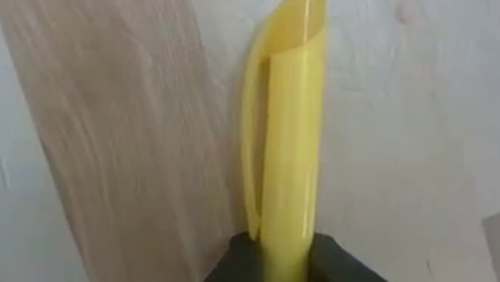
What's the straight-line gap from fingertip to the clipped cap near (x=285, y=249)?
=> Around 1.5cm
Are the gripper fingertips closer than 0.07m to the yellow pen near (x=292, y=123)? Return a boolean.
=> True
